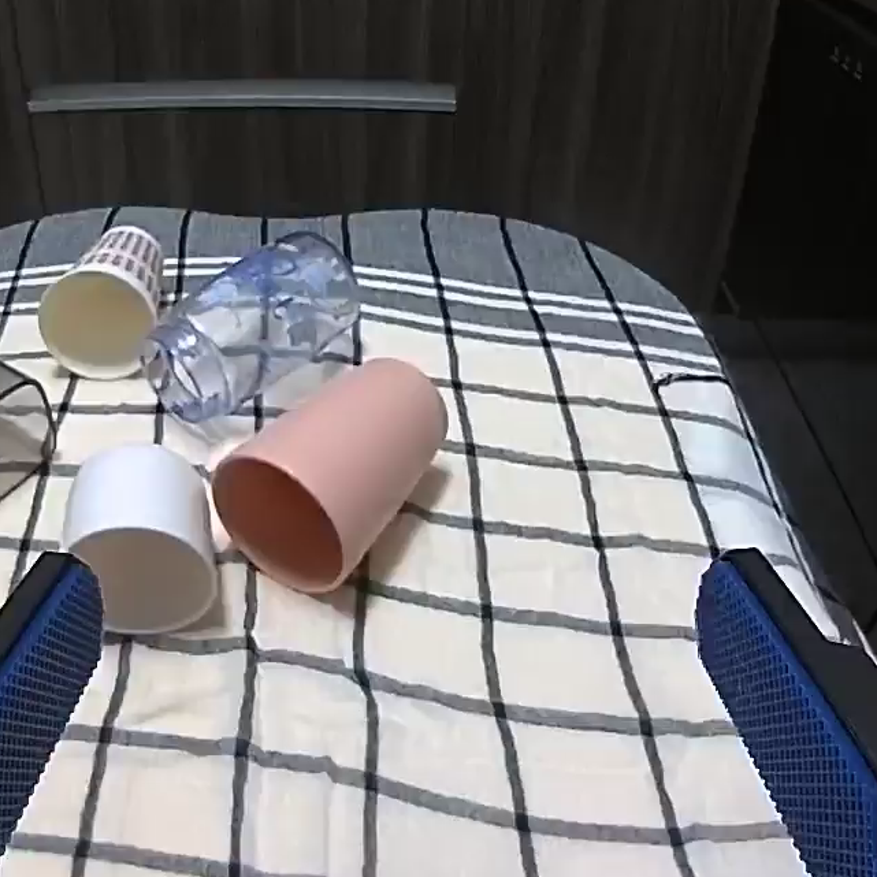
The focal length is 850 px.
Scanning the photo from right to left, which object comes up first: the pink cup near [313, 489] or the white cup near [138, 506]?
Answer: the pink cup
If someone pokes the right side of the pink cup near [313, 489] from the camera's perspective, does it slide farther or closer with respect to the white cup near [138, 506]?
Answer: closer
